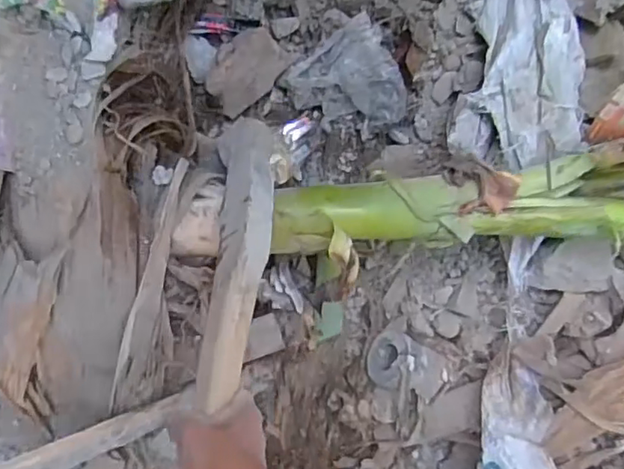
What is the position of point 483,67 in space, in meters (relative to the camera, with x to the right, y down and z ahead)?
(0.214, -0.209, 0.716)

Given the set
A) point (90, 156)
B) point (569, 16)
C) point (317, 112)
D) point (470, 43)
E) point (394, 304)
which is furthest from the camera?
point (394, 304)

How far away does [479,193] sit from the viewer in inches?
25.46

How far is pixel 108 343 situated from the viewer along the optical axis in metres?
0.729

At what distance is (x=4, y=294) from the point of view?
2.073 feet

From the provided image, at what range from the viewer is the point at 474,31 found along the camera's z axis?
725 mm

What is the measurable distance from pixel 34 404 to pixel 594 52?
816 mm

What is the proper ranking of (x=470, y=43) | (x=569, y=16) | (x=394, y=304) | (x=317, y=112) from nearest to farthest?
(x=569, y=16) → (x=470, y=43) → (x=317, y=112) → (x=394, y=304)

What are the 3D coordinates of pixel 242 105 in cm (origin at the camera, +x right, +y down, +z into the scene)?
(-9.7, -17.8, 78.0)

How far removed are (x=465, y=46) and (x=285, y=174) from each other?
29.0 cm

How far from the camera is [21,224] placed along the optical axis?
1.973 ft

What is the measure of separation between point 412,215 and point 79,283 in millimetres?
388

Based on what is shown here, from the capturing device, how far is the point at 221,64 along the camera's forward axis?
0.726 meters

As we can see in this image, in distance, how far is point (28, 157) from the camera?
22.38 inches

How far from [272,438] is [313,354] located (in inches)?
6.15

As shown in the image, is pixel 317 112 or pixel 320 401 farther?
pixel 320 401

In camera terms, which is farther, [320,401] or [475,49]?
[320,401]

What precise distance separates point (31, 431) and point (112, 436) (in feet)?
0.431

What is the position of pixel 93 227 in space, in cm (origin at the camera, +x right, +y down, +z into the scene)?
(-23.6, -0.8, 61.5)

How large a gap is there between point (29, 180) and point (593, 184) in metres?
0.632

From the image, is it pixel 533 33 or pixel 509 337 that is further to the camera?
pixel 509 337

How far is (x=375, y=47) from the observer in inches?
29.17

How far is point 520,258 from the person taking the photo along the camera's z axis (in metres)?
0.784
